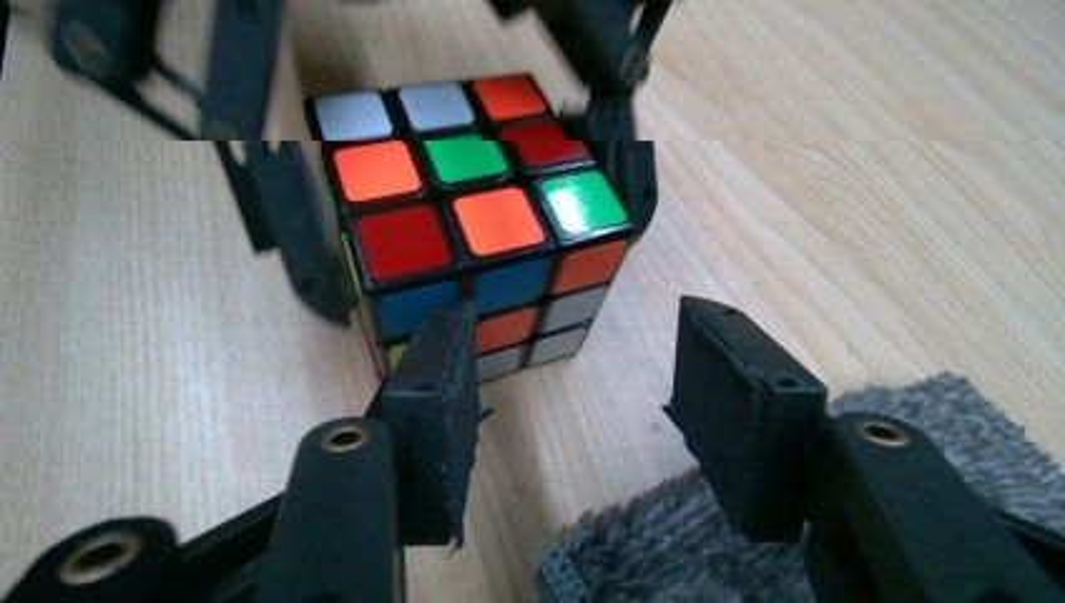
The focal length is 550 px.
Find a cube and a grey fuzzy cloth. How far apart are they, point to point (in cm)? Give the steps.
Cube: at (483, 214), depth ≈ 10.9 cm
Grey fuzzy cloth: at (656, 548), depth ≈ 10.0 cm
Gap in the image plane ≈ 7.0 cm
Depth gap = 10.9 − 10.0 = 0.9 cm
Total distance = √(gap in the image plane² + depth gap²) = √(7.0² + 0.9²) = 7.1 cm
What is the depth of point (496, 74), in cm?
22.0
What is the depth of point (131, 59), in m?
0.10
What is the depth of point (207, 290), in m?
0.15
